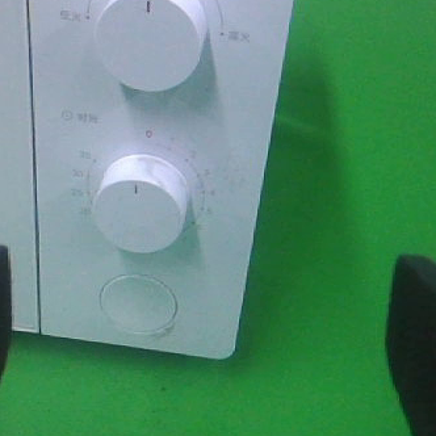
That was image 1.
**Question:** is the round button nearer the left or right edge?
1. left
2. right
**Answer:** 1

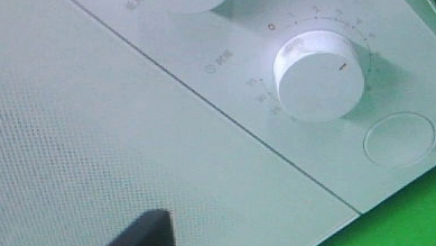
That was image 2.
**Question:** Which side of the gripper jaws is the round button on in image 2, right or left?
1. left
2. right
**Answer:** 2

